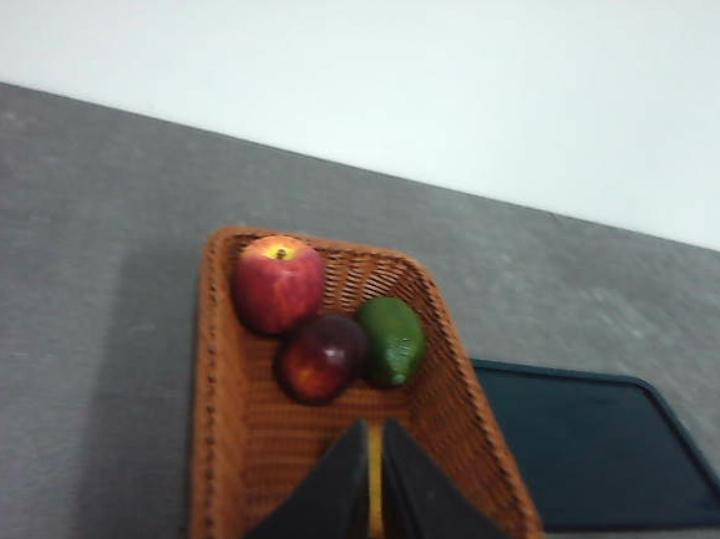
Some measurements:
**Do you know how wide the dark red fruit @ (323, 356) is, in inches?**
2.6 inches

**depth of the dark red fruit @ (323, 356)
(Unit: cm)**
37.6 centimetres

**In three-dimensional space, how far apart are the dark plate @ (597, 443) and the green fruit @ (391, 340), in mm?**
220 millimetres

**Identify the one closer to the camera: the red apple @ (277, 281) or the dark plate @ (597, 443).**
the red apple

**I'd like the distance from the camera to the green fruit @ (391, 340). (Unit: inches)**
16.5 inches

